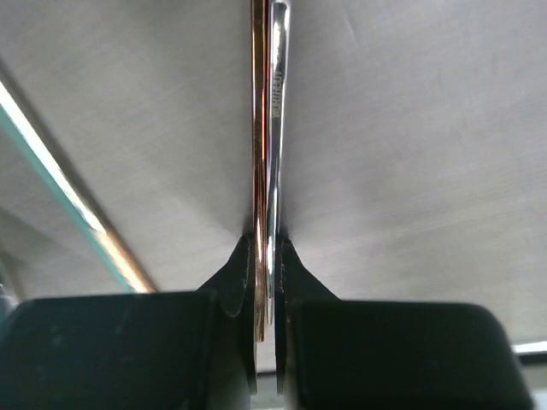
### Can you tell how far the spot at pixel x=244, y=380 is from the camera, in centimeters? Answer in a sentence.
The distance from the camera to the spot at pixel x=244, y=380 is 8.3 centimeters.

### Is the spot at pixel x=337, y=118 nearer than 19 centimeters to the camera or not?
Yes

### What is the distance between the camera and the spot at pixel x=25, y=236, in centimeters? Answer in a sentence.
The estimated depth of the spot at pixel x=25, y=236 from the camera is 15.4 centimeters.

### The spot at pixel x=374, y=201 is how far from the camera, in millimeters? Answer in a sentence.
Measured from the camera, the spot at pixel x=374, y=201 is 128 millimeters away.

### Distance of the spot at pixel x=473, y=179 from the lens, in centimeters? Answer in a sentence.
The spot at pixel x=473, y=179 has a depth from the camera of 11.8 centimeters.

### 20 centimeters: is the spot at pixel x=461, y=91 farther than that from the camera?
No

